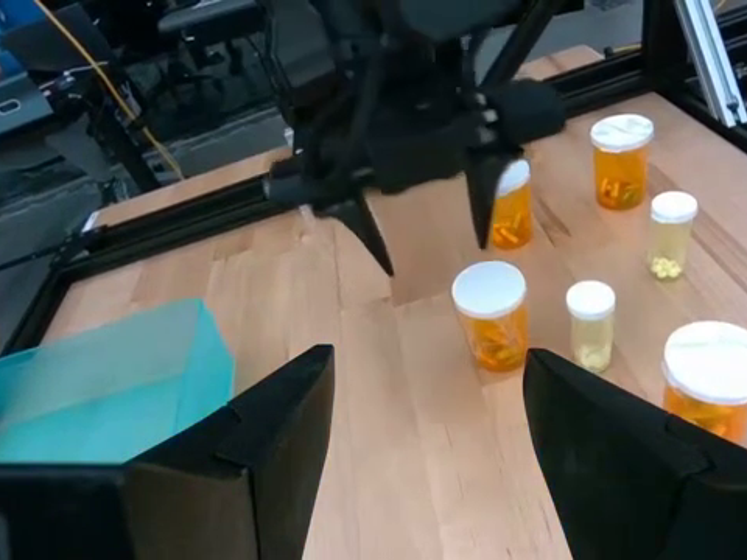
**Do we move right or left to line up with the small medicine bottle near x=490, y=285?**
Right

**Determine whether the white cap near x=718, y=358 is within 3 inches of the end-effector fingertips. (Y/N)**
N

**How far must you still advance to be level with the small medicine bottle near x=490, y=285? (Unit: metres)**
0.201 metres

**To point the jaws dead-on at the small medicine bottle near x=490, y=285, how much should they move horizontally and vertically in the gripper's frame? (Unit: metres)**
Right by 0.055 metres and down by 0.052 metres

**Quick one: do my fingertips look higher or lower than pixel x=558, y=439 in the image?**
Higher

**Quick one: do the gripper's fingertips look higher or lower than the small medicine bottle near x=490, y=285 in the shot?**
Lower

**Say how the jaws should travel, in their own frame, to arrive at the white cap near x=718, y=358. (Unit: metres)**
Right by 0.148 metres, down by 0.059 metres and forward by 0.116 metres

